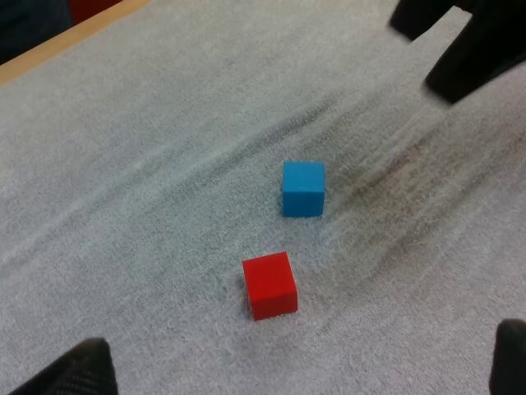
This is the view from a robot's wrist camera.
> Do you know how wide the blue cube at [303, 188] is?
a: 4 cm
b: 7 cm
a: 4 cm
> What's the 3D distance the blue cube at [303, 188] to the red cube at [270, 285]?
a: 10 cm
b: 3 cm
c: 5 cm
d: 1 cm
a: 10 cm
